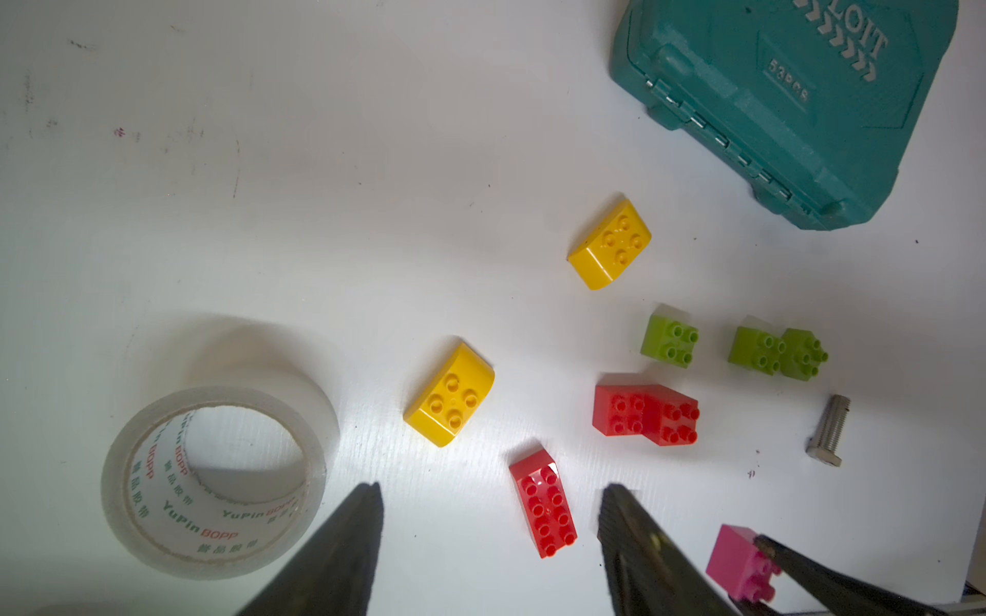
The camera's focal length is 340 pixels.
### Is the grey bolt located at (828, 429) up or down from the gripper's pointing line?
down

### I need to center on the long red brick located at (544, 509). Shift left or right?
right

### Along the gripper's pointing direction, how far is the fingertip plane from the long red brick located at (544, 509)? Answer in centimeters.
approx. 9.6 cm

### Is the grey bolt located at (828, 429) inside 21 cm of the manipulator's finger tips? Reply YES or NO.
NO

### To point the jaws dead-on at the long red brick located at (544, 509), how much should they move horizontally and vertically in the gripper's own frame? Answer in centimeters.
right: 3.7 cm and down: 14.3 cm

